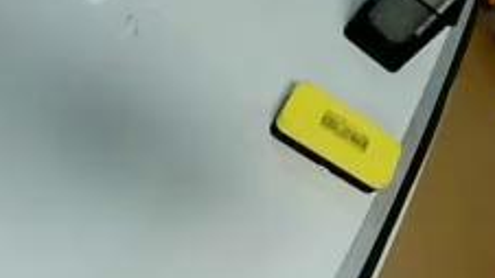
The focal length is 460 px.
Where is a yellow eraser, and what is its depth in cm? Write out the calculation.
Pixel: (334, 136)
Opposite edges: (283, 104), (395, 172)
Size in the image = sqrt((395 - 283)^2 + (172 - 104)^2) = 131 px
Real size ≈ 11.3 cm
Depth = focal length * real size / size in the image = 460 * 11.3 / 131 = 39.7 cm
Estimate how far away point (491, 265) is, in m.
1.422
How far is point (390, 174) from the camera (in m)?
0.390
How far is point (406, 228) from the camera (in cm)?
135.4
